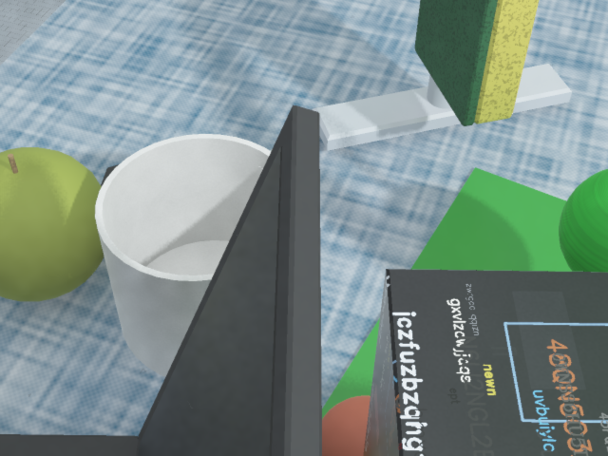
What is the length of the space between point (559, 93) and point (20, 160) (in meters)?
0.323

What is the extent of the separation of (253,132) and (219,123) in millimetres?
23

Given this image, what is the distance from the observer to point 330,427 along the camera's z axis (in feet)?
1.155

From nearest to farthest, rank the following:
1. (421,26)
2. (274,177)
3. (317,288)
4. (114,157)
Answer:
(317,288)
(274,177)
(421,26)
(114,157)

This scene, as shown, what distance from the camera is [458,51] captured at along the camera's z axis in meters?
0.440

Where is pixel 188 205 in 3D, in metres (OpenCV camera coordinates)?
(-0.059, -0.011, 0.445)

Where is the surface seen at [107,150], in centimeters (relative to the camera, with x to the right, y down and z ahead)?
(-11.7, -4.6, 52.1)

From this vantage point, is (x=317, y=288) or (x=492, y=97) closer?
(x=317, y=288)

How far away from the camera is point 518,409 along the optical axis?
0.189 metres

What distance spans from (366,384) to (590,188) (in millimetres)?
135

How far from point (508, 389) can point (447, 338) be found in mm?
18

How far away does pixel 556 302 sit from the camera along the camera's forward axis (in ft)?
0.686

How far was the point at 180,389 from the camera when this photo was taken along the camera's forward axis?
0.303m

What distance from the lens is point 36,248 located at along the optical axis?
397mm

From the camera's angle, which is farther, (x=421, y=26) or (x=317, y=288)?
(x=421, y=26)

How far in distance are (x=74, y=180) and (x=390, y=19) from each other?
0.962 feet

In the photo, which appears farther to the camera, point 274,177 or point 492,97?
point 492,97

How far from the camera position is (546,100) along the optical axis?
54.2 centimetres

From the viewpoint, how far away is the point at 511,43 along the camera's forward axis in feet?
1.377

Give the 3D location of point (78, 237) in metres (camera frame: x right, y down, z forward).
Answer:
(-0.105, 0.005, 0.406)

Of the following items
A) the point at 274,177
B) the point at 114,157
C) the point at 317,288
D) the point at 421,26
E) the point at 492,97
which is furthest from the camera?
the point at 114,157

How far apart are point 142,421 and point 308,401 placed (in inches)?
9.25

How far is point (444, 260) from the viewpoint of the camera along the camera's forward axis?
46.2cm
